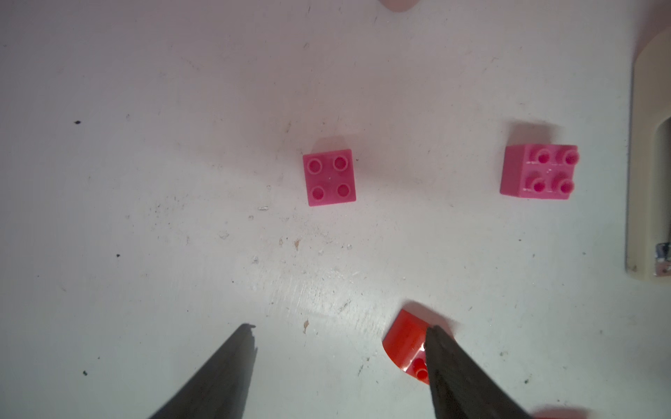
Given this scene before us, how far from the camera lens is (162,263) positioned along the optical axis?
0.597ft

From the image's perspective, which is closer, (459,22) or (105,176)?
(459,22)

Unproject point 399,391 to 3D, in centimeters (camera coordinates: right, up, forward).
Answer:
(5.2, -14.2, 19.1)

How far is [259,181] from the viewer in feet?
0.561

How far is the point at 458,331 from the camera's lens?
0.182 metres

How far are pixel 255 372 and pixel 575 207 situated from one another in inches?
10.62

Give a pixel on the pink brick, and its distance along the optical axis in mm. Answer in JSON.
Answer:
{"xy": [329, 178], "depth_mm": 151}

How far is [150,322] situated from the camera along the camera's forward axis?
18.9 centimetres

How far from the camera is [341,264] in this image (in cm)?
17.8

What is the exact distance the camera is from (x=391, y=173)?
16.8 cm

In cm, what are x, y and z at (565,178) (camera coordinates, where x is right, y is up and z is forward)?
(14.2, 1.6, 14.5)

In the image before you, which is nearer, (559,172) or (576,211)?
(559,172)

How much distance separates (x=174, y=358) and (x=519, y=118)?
0.313 meters

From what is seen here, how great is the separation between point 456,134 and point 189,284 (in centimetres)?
22.5

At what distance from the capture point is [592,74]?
0.155 meters

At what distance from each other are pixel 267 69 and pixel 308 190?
8.3cm

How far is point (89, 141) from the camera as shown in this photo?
6.71 inches

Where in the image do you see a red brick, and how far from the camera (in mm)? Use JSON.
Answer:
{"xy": [404, 343], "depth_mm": 171}
